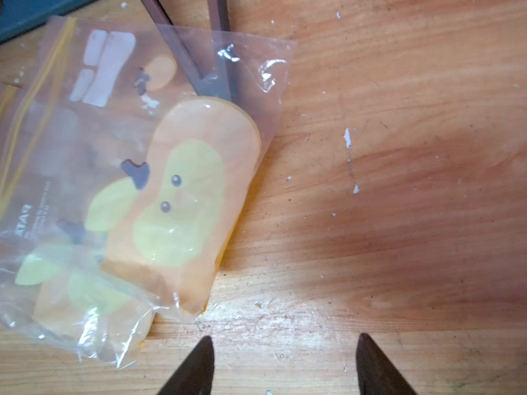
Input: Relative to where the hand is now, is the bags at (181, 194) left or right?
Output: left
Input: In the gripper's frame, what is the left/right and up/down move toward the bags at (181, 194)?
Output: left 7.2 centimeters, up 2.5 centimeters
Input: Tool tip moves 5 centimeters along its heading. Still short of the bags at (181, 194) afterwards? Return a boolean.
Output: true
